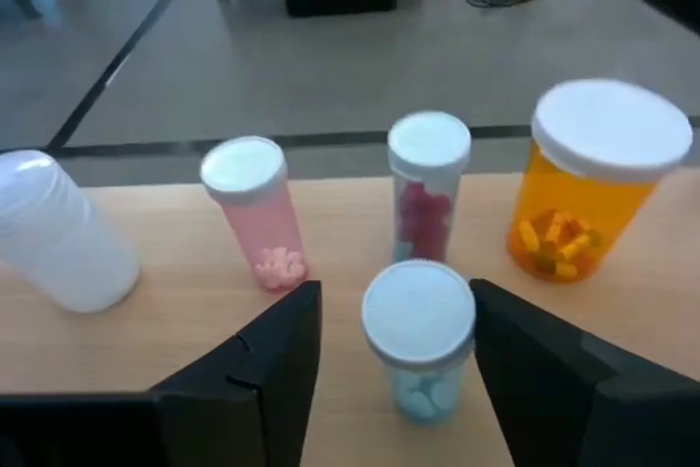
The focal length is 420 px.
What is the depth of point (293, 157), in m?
1.590
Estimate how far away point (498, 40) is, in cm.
205.5
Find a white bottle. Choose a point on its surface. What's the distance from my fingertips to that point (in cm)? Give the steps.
Where the fingertips would meet: at (405, 302), depth ≈ 10.9 cm
White bottle: at (46, 234), depth ≈ 14.1 cm
Forward = object depth − fingertip depth = 14.1 − 10.9 = 3.2 cm
Right of the fingertips ≈ -11.8 cm
Down from the fingertips ≈ -1.7 cm
Straight-line distance = √(forward² + right² + down²) = √(3.2² + (-11.8)² + (-1.7)²) = 12.3 cm
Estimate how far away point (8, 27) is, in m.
2.508
